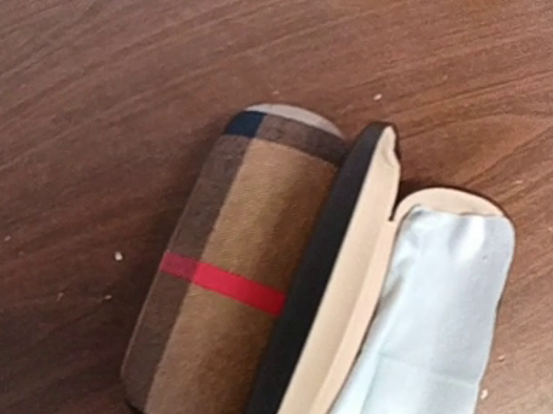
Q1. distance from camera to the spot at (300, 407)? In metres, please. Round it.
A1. about 0.16 metres

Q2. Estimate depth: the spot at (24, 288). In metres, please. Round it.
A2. about 0.23 metres

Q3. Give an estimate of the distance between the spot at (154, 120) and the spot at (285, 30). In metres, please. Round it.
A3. about 0.09 metres

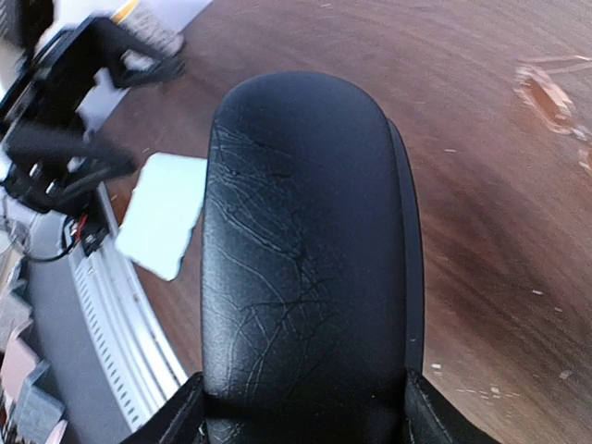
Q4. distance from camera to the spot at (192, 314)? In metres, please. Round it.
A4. about 0.29 metres

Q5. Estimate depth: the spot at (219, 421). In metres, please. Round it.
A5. about 0.07 metres

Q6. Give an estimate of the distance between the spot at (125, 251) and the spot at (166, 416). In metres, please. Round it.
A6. about 0.35 metres

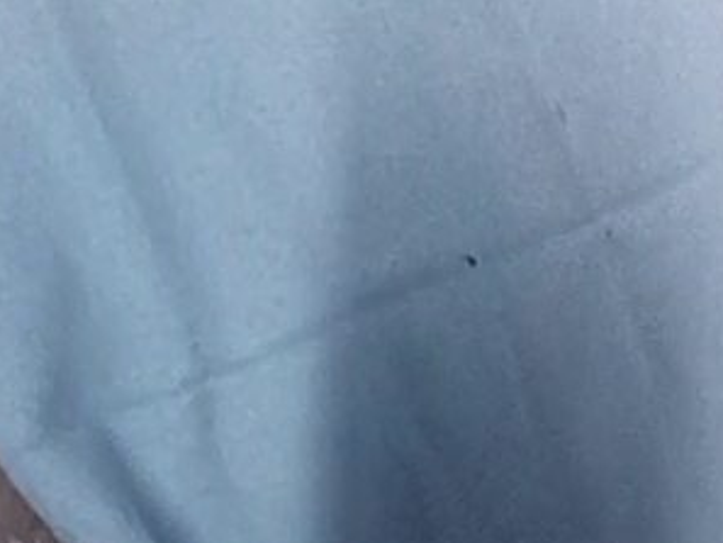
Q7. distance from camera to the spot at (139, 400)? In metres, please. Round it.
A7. about 0.09 metres

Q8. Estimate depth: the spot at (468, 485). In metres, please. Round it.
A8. about 0.10 metres

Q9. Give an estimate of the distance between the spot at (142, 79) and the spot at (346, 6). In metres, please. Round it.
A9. about 0.03 metres

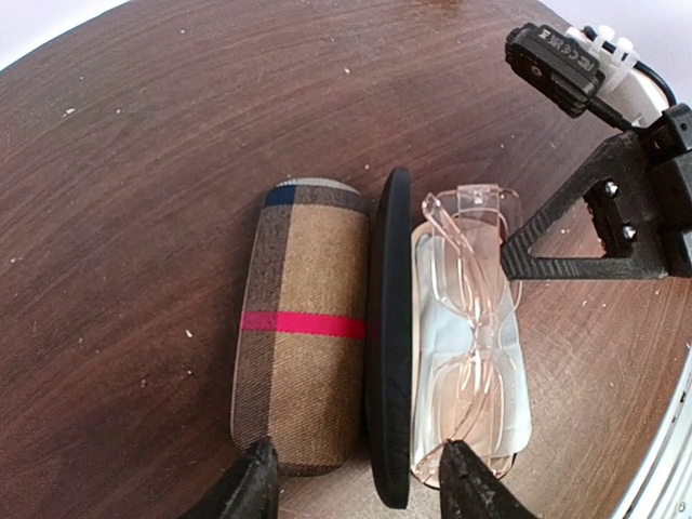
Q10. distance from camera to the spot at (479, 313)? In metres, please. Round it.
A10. about 0.17 metres

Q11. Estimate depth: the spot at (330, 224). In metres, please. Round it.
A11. about 0.18 metres

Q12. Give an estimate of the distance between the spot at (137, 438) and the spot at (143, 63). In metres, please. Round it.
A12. about 0.31 metres

